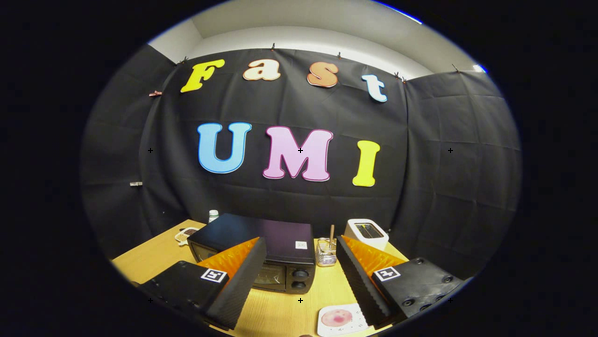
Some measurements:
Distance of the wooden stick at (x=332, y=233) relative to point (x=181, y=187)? approximately 35.2 inches
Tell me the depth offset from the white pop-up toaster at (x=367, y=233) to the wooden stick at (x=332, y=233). approximately 3.2 inches
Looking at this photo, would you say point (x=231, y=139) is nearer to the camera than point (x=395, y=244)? yes
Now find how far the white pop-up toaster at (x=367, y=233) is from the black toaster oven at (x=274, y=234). approximately 13.1 inches
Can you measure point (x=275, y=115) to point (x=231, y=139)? approximately 11.6 inches
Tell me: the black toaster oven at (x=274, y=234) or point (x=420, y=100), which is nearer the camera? the black toaster oven at (x=274, y=234)
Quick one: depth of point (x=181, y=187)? approximately 28.3 inches
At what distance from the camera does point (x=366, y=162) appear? approximately 34.7 inches
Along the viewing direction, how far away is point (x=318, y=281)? approximately 15.2 inches
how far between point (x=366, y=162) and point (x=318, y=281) approximately 30.6 inches
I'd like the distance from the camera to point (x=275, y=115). approximately 31.6 inches
